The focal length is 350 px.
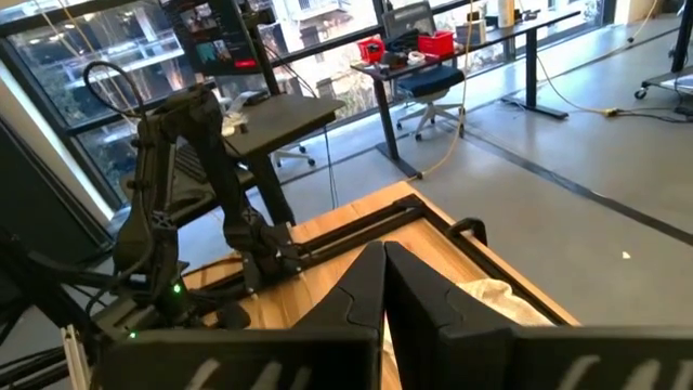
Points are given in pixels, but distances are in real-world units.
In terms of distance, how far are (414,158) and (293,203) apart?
108.3cm

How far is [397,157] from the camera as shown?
309.4 centimetres

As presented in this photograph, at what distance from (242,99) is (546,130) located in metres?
2.417

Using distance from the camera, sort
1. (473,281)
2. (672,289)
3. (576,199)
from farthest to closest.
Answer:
(576,199)
(672,289)
(473,281)

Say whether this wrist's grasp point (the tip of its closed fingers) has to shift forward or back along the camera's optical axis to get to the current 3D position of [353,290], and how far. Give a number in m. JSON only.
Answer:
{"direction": "back", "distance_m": 0.037}

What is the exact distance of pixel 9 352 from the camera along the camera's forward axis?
2.181 metres

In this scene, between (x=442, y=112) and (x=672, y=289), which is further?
(x=442, y=112)

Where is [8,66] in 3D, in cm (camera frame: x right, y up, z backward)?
(-273.9, 101.9, -276.5)

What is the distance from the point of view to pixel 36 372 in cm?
70.3

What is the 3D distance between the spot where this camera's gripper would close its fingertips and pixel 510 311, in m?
0.527

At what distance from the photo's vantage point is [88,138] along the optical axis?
3277 mm

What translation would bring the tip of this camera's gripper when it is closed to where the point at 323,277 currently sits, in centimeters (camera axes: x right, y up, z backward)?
(-7.5, -15.6, -63.7)

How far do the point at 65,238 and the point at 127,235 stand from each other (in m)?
3.008

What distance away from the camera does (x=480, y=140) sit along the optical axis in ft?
9.815

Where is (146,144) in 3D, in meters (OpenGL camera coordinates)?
(-0.294, 0.072, -0.496)

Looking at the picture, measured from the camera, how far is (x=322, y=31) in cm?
335.6

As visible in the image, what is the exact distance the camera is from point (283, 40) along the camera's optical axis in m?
3.292

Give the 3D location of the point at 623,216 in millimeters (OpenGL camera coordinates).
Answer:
(1427, -110, -1842)

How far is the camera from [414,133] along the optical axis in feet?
11.211

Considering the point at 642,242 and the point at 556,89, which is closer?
the point at 642,242

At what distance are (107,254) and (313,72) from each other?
2.461 metres

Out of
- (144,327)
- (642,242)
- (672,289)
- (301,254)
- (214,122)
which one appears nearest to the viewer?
(144,327)

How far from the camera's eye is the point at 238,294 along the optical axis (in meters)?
0.745

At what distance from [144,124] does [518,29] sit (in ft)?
8.923

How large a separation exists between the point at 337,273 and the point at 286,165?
9.500 ft

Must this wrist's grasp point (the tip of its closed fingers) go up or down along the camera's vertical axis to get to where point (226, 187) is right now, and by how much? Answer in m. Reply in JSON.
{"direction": "up", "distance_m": 0.032}

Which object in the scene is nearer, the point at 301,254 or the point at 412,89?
the point at 301,254
